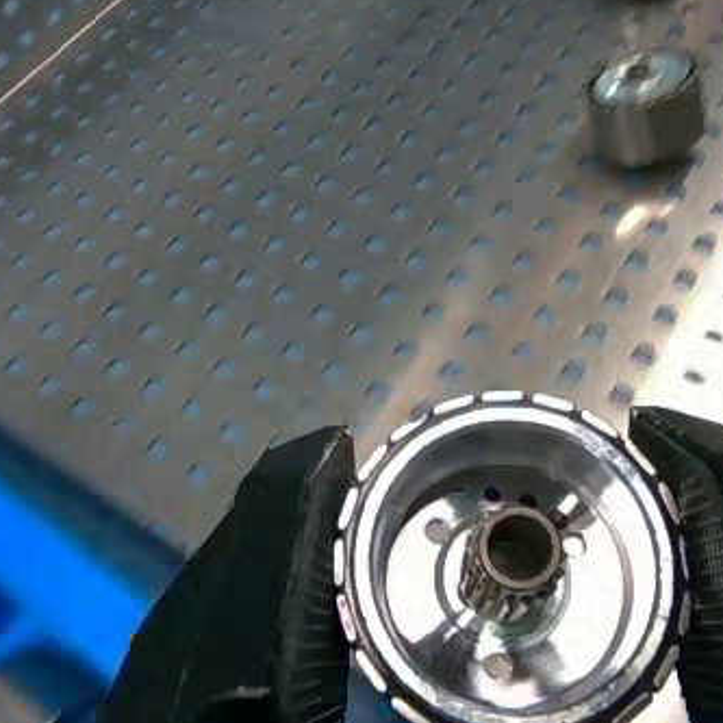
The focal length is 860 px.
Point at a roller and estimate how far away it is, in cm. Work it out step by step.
Pixel: (511, 569)
Edge pixels: (339, 612), (677, 544)
Span in the image = √((677 - 339)² + (612 - 544)²) = 345 px
Actual span ≈ 3.6 cm
Depth = focal length · actual span / span in the image = 860 · 3.6 / 345 = 9.0 cm
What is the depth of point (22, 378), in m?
0.261
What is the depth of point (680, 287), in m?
0.252
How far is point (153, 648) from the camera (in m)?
0.069
